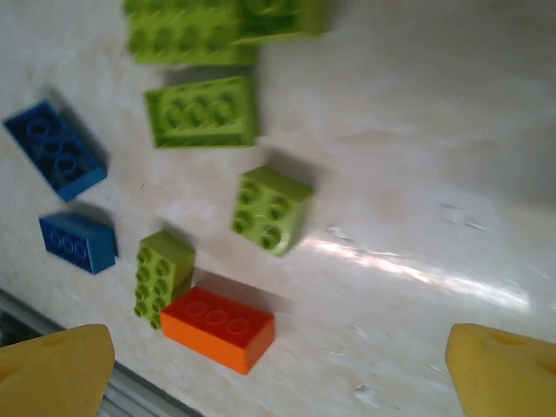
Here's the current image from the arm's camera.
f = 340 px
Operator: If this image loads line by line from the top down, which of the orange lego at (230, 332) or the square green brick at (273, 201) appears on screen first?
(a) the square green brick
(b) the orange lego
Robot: a
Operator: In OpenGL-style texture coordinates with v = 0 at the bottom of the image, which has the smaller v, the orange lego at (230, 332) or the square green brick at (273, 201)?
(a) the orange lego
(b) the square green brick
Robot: a
